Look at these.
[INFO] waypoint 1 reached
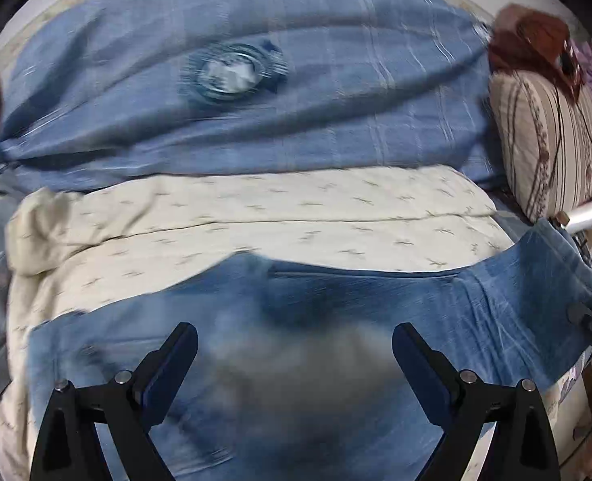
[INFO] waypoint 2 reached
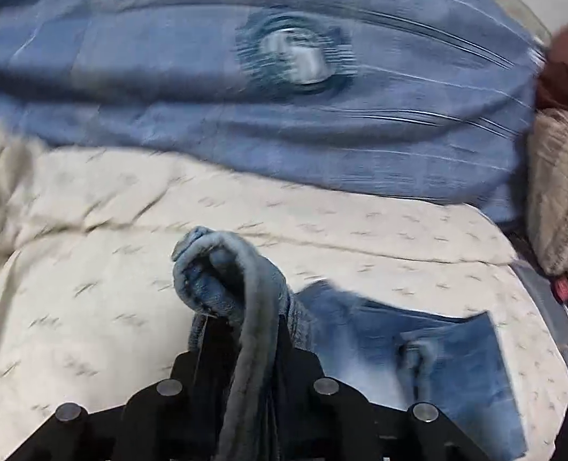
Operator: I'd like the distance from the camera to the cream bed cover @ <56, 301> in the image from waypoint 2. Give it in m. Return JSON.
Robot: {"result_m": 0.229}
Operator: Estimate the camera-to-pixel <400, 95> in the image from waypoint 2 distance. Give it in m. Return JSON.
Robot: {"result_m": 0.428}
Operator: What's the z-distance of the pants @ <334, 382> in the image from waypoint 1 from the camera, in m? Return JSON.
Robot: {"result_m": 0.167}
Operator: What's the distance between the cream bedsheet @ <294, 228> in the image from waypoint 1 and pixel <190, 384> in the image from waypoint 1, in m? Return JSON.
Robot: {"result_m": 0.206}
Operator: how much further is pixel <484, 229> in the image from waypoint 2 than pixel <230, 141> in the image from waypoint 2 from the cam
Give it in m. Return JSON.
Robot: {"result_m": 0.108}
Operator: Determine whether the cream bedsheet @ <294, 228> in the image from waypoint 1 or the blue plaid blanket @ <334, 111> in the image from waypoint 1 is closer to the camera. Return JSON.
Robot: {"result": "cream bedsheet"}
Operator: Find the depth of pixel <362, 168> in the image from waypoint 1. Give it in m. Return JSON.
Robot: {"result_m": 0.380}
